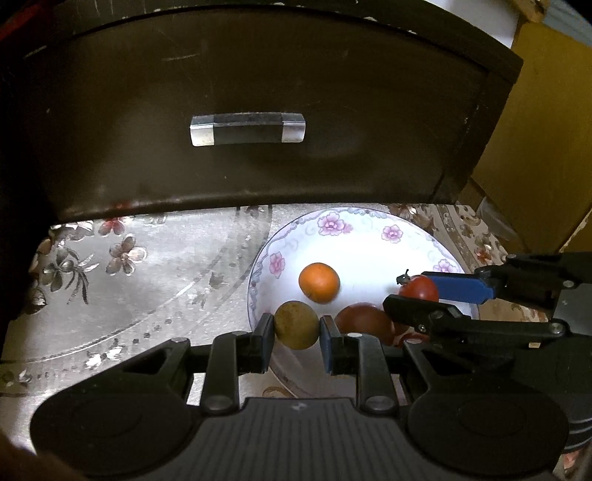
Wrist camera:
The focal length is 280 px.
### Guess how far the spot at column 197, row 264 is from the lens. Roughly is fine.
23 centimetres

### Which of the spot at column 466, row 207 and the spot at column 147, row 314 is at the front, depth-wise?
the spot at column 147, row 314

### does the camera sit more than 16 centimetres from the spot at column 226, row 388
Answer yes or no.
no

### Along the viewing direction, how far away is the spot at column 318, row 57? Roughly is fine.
17 centimetres

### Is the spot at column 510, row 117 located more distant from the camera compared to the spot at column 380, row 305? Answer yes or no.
yes

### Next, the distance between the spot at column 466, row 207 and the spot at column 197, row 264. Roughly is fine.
34 centimetres

